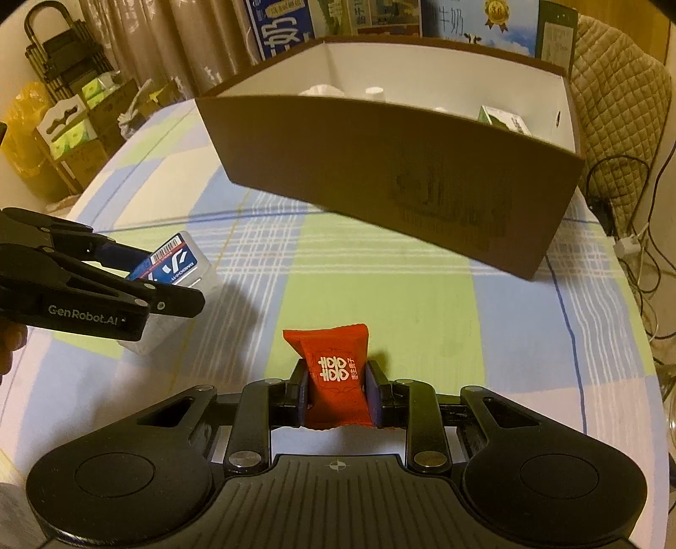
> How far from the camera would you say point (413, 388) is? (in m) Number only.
0.093
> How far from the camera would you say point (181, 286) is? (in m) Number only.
0.176
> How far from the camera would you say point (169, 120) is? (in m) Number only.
0.558
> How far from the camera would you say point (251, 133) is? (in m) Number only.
0.259
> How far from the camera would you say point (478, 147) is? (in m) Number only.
0.161
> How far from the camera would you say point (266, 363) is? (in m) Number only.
0.216
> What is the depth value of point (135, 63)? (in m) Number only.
1.175
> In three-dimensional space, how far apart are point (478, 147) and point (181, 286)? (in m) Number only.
0.197
